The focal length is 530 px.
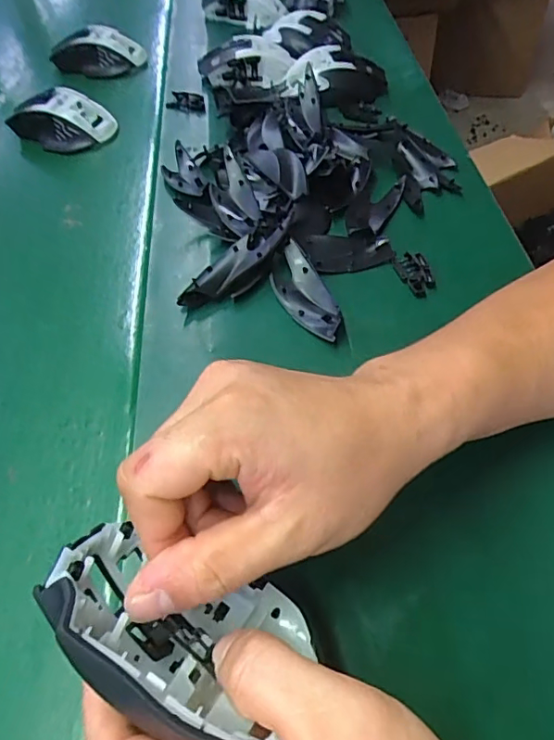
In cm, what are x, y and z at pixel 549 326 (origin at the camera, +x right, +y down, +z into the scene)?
(14.1, -2.2, 27.6)

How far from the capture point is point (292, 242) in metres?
0.402

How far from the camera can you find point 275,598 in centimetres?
22.9

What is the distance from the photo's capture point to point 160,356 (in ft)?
1.203

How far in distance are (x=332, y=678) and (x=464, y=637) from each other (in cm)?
11.5

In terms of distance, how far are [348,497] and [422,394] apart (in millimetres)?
61

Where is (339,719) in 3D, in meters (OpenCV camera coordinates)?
(0.019, 0.108, 0.165)

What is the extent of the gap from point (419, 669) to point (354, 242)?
0.966 feet

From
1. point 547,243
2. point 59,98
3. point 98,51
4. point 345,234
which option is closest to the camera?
point 345,234

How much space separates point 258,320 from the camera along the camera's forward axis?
1.254ft

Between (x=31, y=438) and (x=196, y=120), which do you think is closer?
(x=31, y=438)

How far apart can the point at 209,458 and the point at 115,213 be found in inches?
14.01

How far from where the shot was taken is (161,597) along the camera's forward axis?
0.632ft

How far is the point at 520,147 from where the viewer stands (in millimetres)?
1112

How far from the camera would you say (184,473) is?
0.191 m

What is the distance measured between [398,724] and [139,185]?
1.493 feet

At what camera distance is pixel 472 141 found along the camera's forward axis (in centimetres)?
170.0

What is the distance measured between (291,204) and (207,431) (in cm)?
28.3

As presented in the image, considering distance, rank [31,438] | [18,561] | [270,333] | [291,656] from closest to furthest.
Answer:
[291,656] → [18,561] → [31,438] → [270,333]

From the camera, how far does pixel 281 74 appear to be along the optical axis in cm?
58.0

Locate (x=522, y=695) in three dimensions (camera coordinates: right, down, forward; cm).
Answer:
(11.4, 15.0, 24.6)

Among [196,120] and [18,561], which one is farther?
[196,120]
